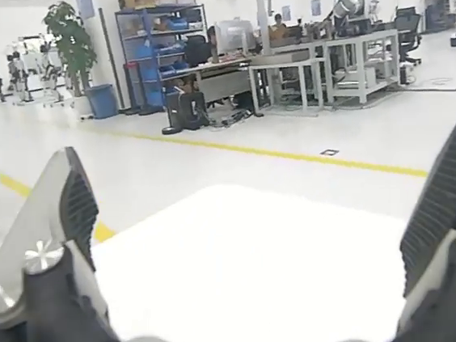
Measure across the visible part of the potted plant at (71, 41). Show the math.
Actual size ≈ 134.8 cm
Edges: (55, 3), (89, 84)
Size in the image = √((89 − 55)² + (84 − 3)²) = 88 px
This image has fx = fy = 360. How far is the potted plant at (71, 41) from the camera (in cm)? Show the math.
Distance from the camera = focal length × actual size ÷ size in the image = 360 × 134.8 ÷ 88 = 551.5 cm
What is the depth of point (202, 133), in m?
4.084
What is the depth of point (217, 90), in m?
4.523
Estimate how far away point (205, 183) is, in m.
2.667
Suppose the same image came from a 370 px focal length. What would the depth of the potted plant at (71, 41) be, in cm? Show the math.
Distance from the camera = focal length × actual size ÷ size in the image = 370 × 134.8 ÷ 88 = 566.8 cm
